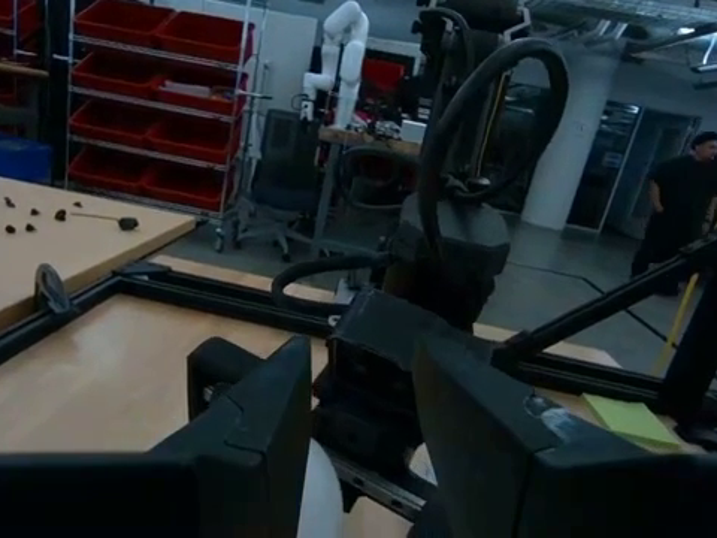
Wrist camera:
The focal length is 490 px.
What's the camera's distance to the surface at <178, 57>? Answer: Estimated at 328.7 cm.
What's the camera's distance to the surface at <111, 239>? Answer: Estimated at 80.1 cm.
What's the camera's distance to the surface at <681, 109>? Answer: Estimated at 558.0 cm.
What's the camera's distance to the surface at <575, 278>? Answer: Estimated at 449.6 cm.
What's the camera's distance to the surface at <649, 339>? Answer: Estimated at 351.2 cm.
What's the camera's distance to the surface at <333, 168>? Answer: Estimated at 302.0 cm.
